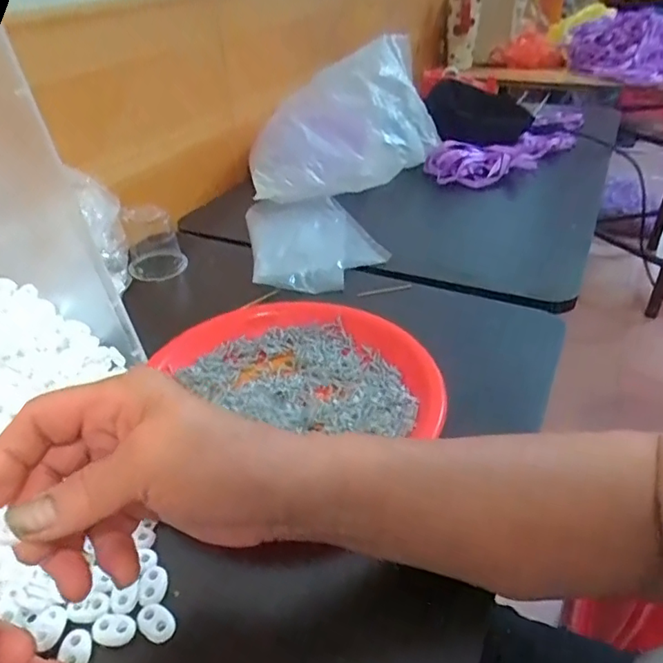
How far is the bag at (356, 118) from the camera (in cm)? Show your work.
Edge pixels: (249, 167), (428, 113)
Real span ≈ 25.3 cm
Apparent span = √((428 - 249)² + (167 - 113)²) = 187 px
Focal length ≈ 560 px
Depth = focal length × real span / apparent span = 560 × 25.3 / 187 = 75.8 cm
